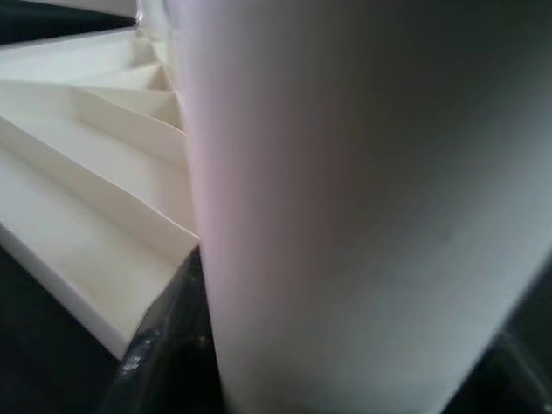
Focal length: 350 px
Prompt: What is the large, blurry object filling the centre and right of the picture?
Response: It looks like a smooth, whitish cup that narrows towards the bottom, seen very close up.

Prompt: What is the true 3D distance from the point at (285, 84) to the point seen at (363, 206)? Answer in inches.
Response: 0.8 in

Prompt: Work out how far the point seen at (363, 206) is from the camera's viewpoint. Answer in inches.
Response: 1.9 in

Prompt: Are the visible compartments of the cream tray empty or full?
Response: The visible compartments look empty.

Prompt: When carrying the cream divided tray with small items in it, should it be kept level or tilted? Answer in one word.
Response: Level

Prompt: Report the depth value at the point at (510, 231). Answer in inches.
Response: 2.4 in

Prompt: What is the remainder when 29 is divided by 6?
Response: The remainder is 5.

